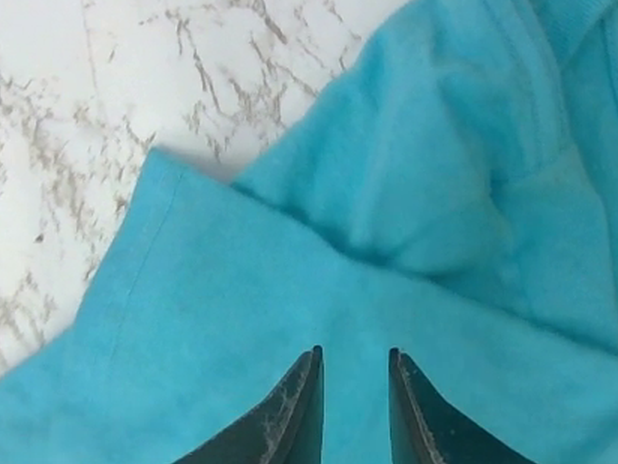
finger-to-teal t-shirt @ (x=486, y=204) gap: 60 millimeters
